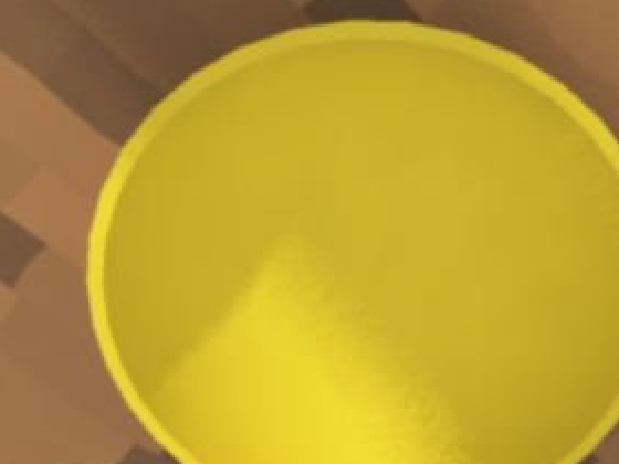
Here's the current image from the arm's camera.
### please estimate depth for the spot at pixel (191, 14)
199mm

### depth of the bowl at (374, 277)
214mm

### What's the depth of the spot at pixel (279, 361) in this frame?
224mm

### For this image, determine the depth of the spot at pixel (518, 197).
202mm

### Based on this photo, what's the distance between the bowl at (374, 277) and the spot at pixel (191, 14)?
68mm

